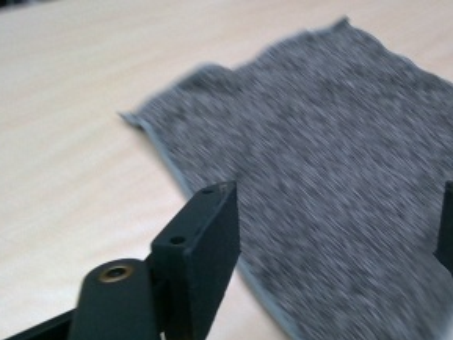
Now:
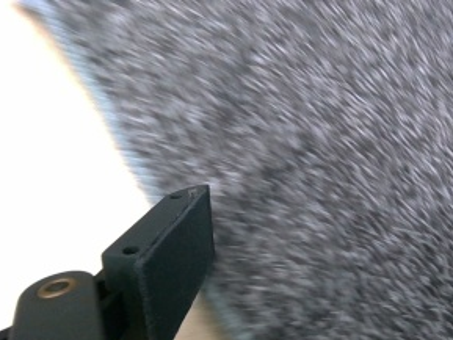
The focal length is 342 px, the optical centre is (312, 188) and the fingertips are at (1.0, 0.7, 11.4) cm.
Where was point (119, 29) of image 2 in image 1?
[181, 133]
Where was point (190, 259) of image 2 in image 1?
[223, 251]
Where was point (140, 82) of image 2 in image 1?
[194, 161]
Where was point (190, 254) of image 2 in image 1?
[223, 247]
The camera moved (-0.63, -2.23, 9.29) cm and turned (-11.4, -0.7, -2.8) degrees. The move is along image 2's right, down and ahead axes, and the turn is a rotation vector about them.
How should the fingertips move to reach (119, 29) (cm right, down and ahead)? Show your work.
Match in image 1: (181, 133)
Lens distortion: small
Corrected for the turn = (181, 133) rotated by (11.4, 0.7, 2.8) degrees = (183, 54)
Parallax in x = 183 - 119 = 64 px
Pixels from centre = 183 - 312 = -129 px
Depth = (focal length * move right - pixels from centre * move ahead) / parallax = (342 * (-0.63) - (-129) * 9.29) / 64 = (-215.46 - (-1198.41)) / 64 = 982.95 / 64 = 15.4 cm
Right of the camera ~ -8.8 cm
Down from the camera ~ -7.3 cm
From the fingertips = (right, down, depth) - fingertips = (-8.8, -7.3, 15.4) - (1.0, 0.7, 11.4) = (-9.8, -8.0, 4.0) cm
Between the fingers? no
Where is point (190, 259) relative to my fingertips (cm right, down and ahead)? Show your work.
Match in image 1: (223, 251)
Lens distortion: small
Corrected for the turn = (223, 251) rotated by (11.4, 0.7, 2.8) degrees = (228, 178)
Parallax in y = 178 - 259 = -81 px
Pixels from centre = 178 - 188 = -10 px
Depth = (focal length * move down - pixels from centre * move ahead) / parallax = (342 * (-2.23) - (-10) * 9.29) / (-81) = (-762.66 - (-92.9)) / (-81) = -669.76 / (-81) = 8.3 cm
Right of the camera = (x - centre x) * depth / focal length = (190 - 312) * 8.3 / 342 = -3.0 cm
Down from the camera = (y - centre y) * depth / focal length = (259 - 188) * 8.3 / 342 = 1.7 cm
From the fingertips = (right, down, depth) - fingertips = (-3.0, 1.7, 8.3) - (1.0, 0.7, 11.4) = (-4.0, 1.0, -3.1) cm
Between the fingers? maybe
